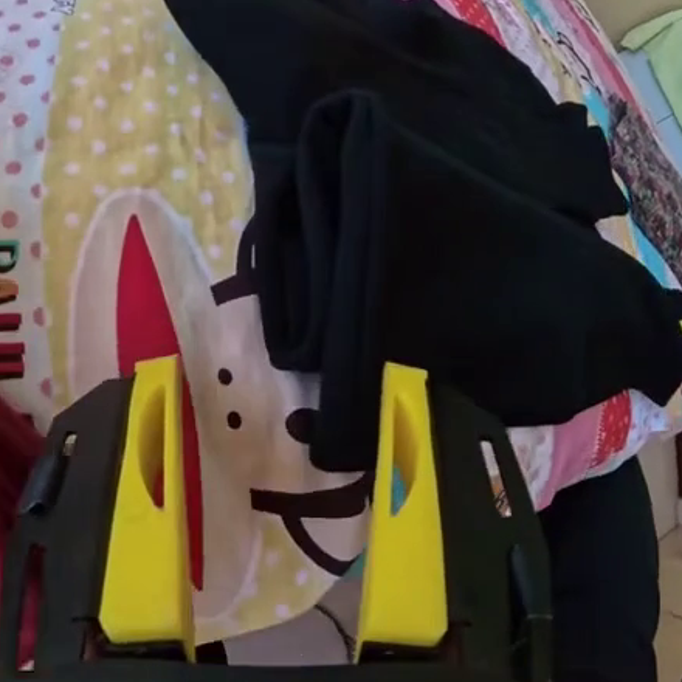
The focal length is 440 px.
closer to camera (the spot at (434, 104) vs the spot at (285, 636)) - the spot at (434, 104)
the spot at (520, 106) observed depth - 42.0 cm
straight-line distance the spot at (285, 636) to the spot at (53, 56) - 94.7 cm
distance from camera to the spot at (197, 428) - 18.5 cm
